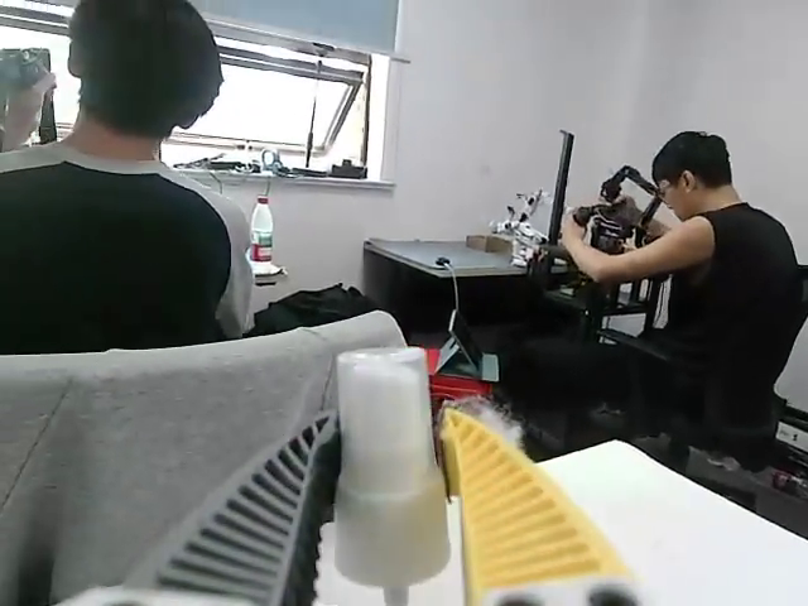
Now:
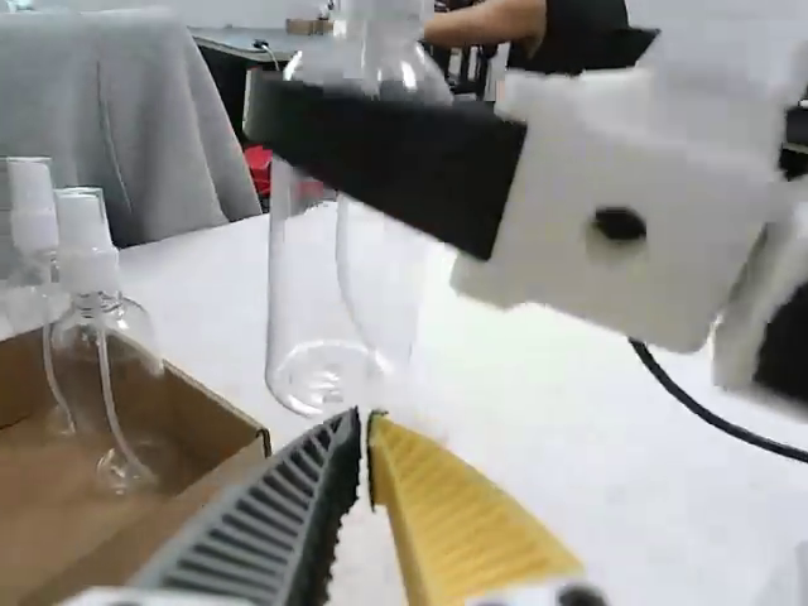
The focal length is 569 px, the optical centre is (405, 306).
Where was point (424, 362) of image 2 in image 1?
out of view
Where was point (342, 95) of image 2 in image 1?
moved
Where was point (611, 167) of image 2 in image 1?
out of view
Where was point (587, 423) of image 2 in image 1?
out of view
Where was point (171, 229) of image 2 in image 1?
hidden
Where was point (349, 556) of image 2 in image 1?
out of view
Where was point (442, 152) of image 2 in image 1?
moved
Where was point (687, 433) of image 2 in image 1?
out of view
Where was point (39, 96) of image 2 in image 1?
[279, 399]
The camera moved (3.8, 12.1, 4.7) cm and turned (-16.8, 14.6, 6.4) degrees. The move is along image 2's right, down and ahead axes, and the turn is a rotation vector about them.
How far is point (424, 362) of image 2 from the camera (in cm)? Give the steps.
Match in image 1: out of view, so can't triangulate
Depth by eye ≈ 38.8 cm
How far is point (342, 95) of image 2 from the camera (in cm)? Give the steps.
Match in image 1: it moved, so can't triangulate
Depth by eye ≈ 8.9 cm
